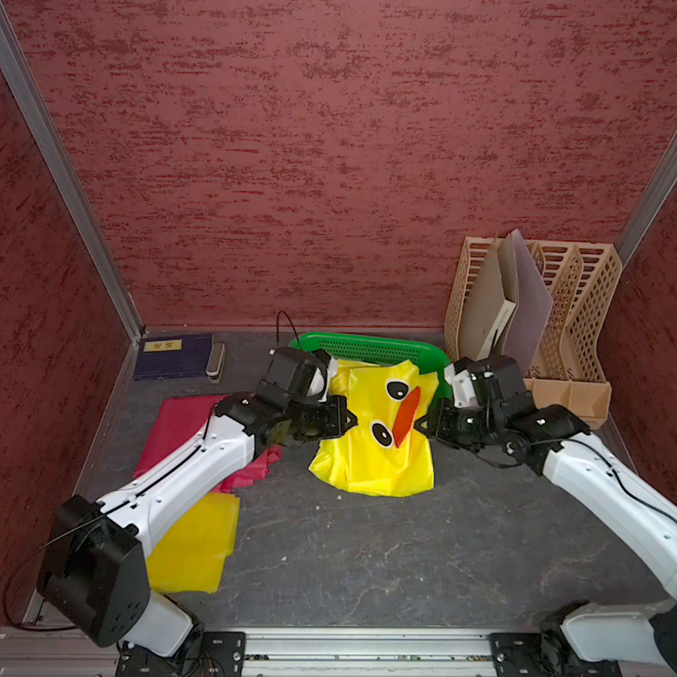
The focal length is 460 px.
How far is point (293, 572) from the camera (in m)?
0.84
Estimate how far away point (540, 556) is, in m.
0.88
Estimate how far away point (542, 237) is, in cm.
106.3
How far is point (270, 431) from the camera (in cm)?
58.5
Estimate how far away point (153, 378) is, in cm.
112.0
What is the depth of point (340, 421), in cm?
71.1
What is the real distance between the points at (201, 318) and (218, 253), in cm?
23.7
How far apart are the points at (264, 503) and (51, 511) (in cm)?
42.2
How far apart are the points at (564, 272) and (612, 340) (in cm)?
21.6
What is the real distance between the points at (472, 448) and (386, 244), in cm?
56.1
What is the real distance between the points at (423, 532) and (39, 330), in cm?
82.6
